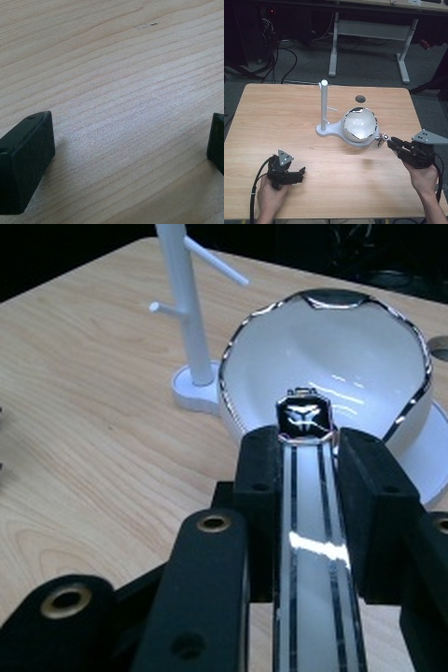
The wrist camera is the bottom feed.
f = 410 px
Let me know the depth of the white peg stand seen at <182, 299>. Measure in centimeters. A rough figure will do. The white peg stand seen at <182, 299> sits about 32 centimeters away.
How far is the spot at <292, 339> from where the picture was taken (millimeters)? I'd estimate 292 millimeters.
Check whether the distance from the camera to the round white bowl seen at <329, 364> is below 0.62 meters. yes
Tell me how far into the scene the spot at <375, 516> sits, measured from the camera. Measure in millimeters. About 72 millimeters.
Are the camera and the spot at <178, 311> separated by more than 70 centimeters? no
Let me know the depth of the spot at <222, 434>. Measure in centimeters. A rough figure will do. About 35 centimeters.
